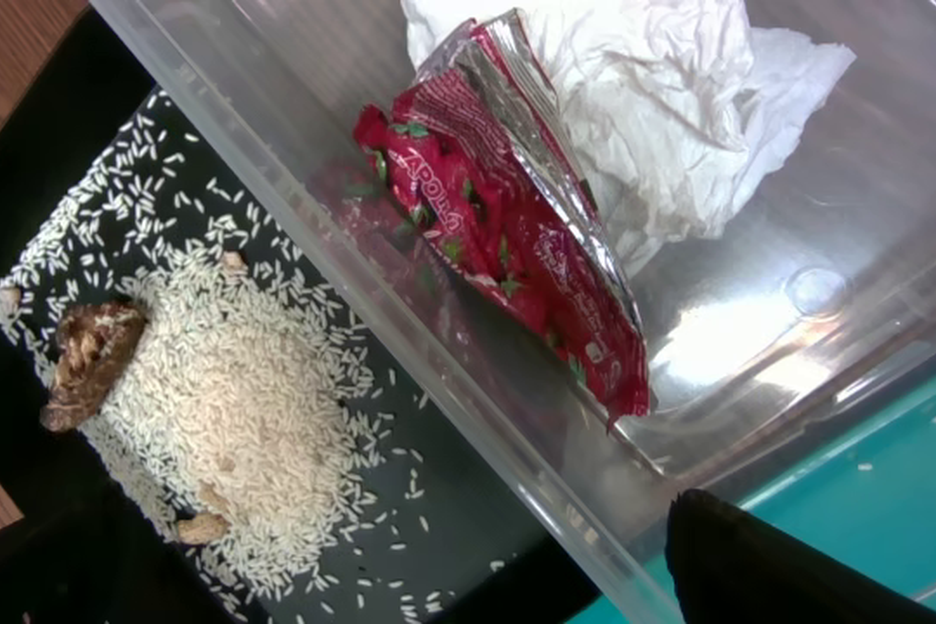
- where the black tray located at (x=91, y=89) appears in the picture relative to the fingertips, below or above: above
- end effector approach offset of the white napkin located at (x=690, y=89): 105 millimetres
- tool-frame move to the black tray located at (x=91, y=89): 127 millimetres to the left, 54 millimetres up, 174 millimetres forward
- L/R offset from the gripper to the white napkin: 85 millimetres to the right
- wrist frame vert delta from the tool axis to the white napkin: 59 millimetres up
